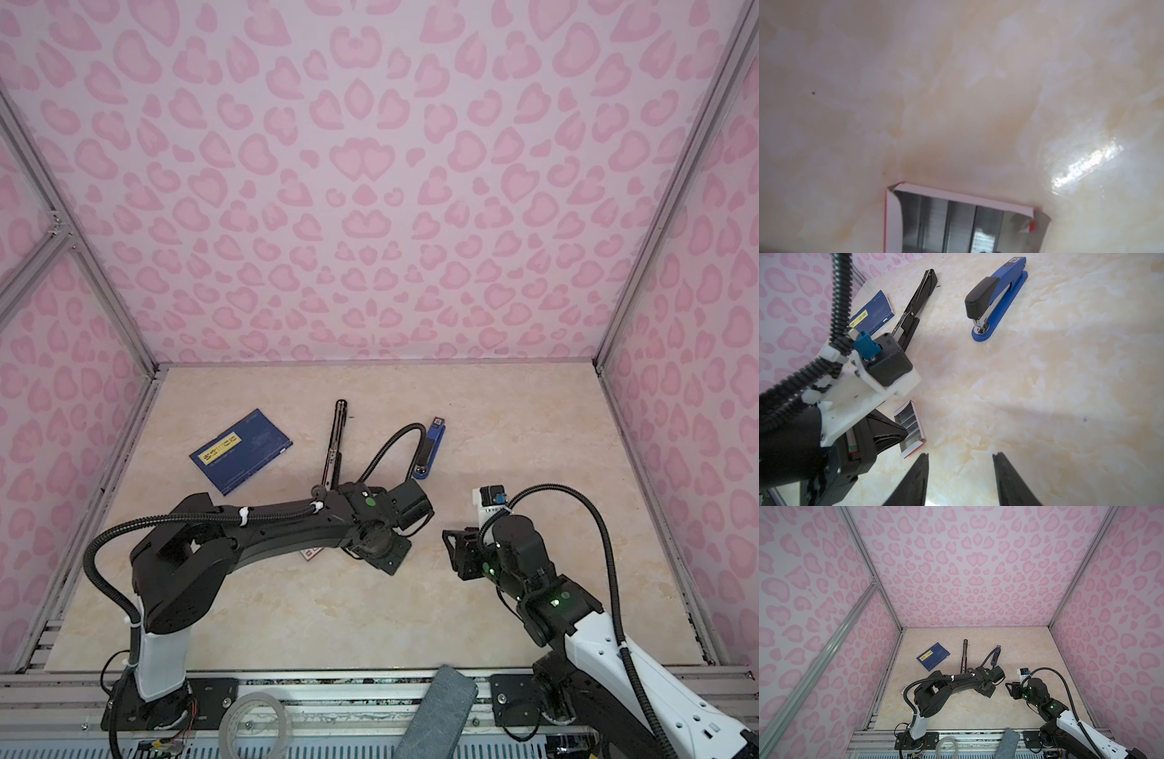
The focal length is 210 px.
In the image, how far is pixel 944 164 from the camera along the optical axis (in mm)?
104

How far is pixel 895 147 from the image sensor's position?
0.350 feet

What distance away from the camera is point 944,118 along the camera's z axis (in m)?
0.10

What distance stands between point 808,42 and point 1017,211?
0.385 feet

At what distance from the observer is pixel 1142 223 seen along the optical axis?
0.295 ft

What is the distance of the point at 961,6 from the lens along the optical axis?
0.298ft

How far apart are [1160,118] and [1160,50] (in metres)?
0.03

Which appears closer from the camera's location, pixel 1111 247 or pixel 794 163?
pixel 1111 247

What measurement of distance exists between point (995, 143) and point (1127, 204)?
0.227 feet

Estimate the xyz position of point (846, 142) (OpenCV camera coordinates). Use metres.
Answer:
(-0.055, 0.008, 0.111)

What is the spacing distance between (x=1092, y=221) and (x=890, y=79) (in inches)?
4.50

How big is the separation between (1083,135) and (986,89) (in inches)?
1.87

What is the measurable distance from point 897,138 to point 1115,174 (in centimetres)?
10.3

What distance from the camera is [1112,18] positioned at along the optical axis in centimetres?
8.0

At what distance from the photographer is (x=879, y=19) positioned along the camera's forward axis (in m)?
0.10

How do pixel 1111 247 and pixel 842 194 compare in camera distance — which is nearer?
pixel 1111 247

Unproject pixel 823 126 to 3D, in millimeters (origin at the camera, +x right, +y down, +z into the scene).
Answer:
(-65, 0, 112)

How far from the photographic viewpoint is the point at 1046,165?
0.09 meters

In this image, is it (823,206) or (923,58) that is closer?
(923,58)

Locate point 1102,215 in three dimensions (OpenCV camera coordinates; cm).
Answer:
(6.9, 4.1, 9.3)

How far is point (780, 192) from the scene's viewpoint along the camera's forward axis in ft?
0.40
